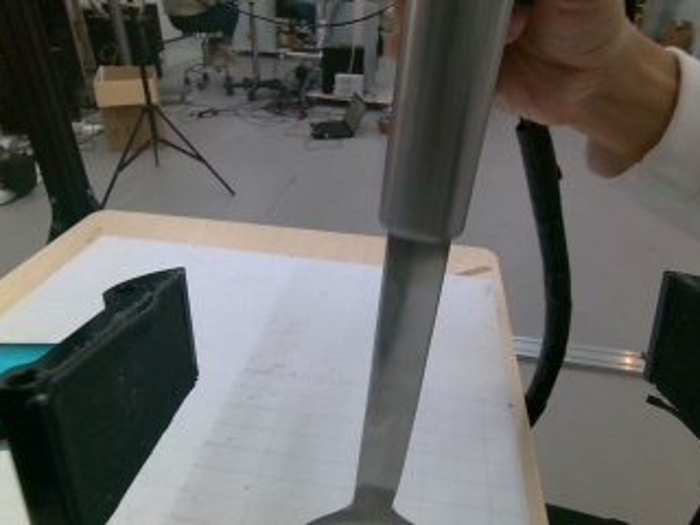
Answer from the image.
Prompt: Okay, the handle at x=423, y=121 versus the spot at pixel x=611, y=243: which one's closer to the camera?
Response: handle at x=423, y=121

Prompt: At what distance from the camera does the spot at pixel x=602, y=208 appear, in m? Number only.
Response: 2.361

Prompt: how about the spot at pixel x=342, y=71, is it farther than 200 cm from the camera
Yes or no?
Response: yes

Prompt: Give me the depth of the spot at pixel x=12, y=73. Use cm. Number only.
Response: 118.9

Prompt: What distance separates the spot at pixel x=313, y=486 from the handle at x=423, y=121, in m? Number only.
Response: 0.322

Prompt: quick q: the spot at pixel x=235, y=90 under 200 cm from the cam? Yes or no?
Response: no

